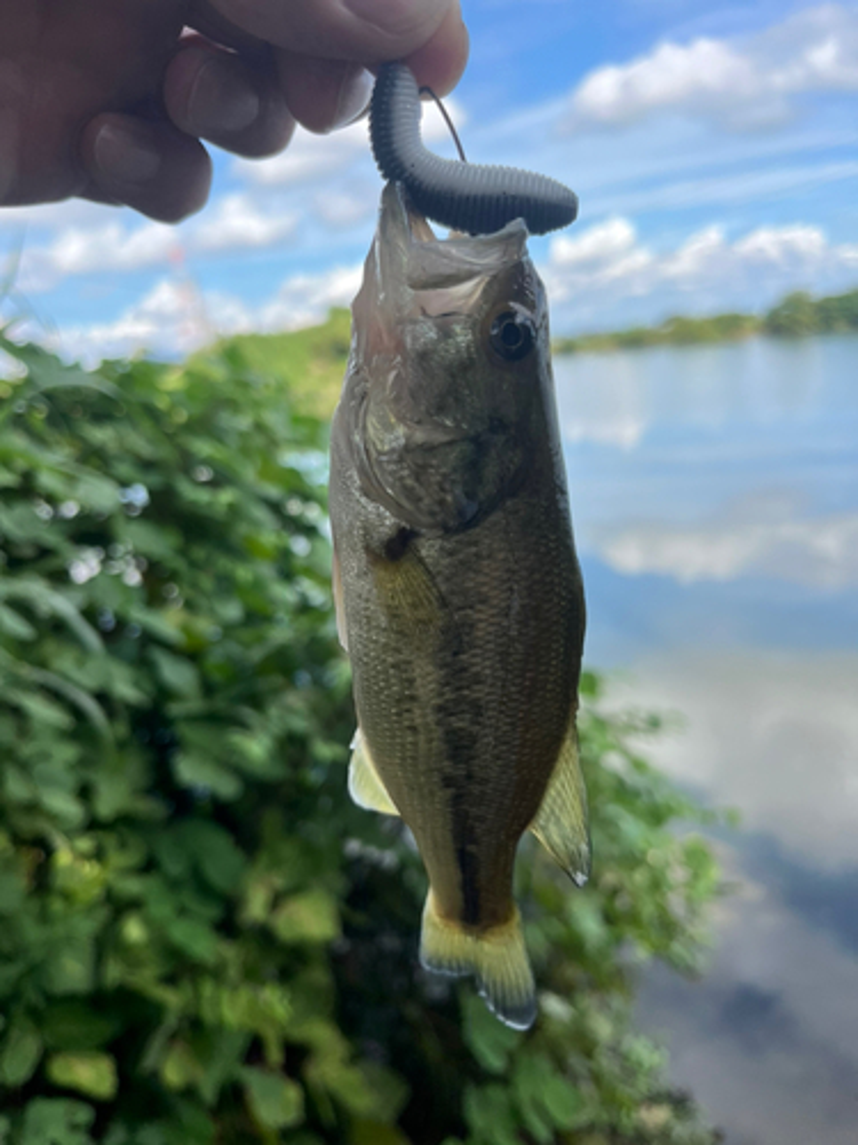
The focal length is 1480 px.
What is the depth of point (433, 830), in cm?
31.7
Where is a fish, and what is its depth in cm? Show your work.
Position in the image: (461, 582)
Edges: (399, 184), (509, 1022)
Size in pixels = sqrt((509 - 399)**2 + (1022 - 184)**2) = 845 px
True size ~ 17.5 cm
Depth = focal length * true size / size in pixels = 1480 * 17.5 / 845 = 30.7 cm
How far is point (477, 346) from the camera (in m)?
0.305
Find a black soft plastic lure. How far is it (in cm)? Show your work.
Position in the image: (451, 177)
Edges: (371, 115), (554, 230)
Size in pixels = sqrt((554 - 371)**2 + (230 - 115)**2) = 216 px
True size ~ 4.1 cm
Depth = focal length * true size / size in pixels = 1480 * 4.1 / 216 = 28.1 cm
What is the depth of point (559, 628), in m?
0.300
